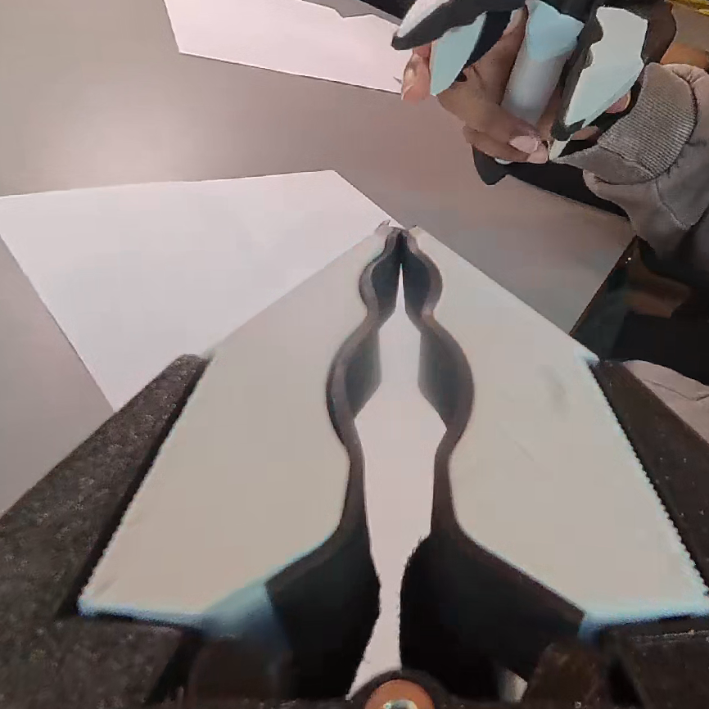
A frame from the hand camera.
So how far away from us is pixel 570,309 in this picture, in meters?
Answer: 0.388 m
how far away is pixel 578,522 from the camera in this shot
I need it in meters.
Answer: 0.073 m
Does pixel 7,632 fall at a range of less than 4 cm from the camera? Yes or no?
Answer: no
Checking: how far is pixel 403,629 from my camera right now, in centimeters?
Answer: 21.3 cm
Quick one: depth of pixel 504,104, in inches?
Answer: 13.0 in
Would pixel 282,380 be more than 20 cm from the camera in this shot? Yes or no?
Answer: no
